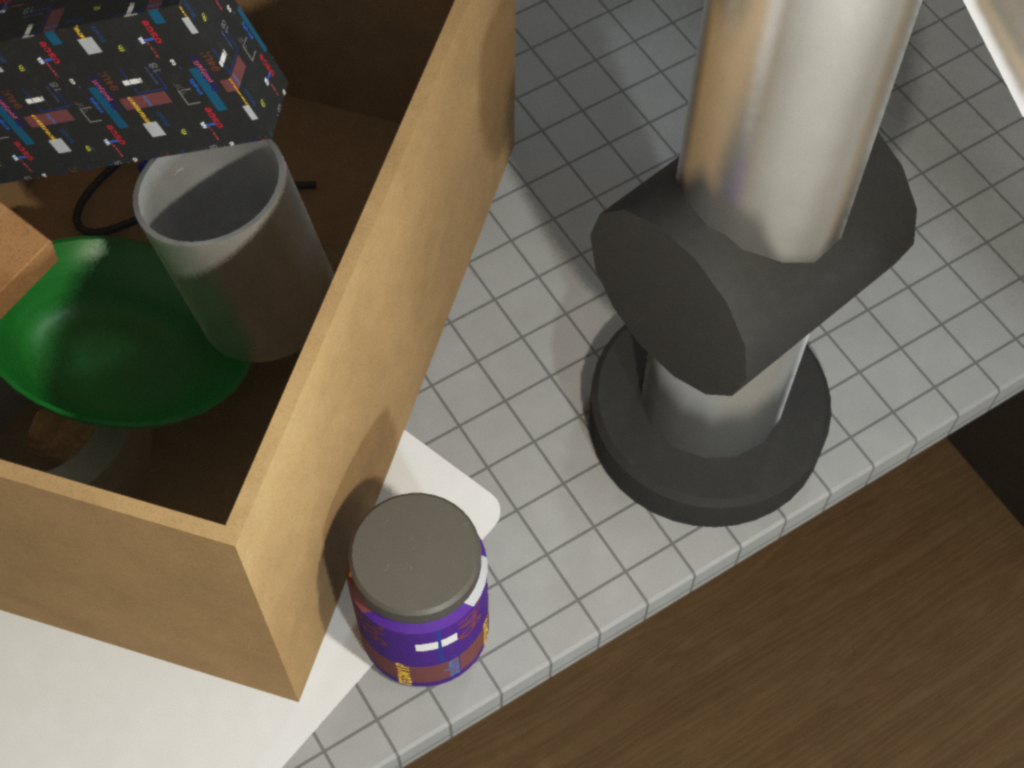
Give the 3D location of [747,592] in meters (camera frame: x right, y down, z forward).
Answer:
(0.285, 0.252, 1.793)

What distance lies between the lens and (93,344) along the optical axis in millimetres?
852

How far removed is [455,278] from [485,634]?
0.23m

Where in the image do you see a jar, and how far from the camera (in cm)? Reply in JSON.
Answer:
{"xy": [419, 588], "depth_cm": 72.5}

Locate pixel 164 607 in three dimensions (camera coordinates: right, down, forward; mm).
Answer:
(-171, 110, 730)

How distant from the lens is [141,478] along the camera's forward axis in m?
0.87

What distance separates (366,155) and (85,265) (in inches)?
8.19

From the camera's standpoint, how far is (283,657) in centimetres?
75.0

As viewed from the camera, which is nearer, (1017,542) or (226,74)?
(226,74)

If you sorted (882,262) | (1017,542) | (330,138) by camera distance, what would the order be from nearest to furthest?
(882,262) < (330,138) < (1017,542)

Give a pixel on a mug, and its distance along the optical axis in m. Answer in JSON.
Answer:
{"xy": [247, 268], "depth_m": 0.774}

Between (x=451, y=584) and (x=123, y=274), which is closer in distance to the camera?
(x=451, y=584)

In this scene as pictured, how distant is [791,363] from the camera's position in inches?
30.52

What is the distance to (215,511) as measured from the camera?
0.86 metres

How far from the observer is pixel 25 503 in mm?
654

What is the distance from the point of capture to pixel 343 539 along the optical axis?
0.81 m

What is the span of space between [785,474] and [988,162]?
0.982 feet

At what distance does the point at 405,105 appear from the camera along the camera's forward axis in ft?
3.22

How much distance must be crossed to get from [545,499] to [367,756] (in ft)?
0.59
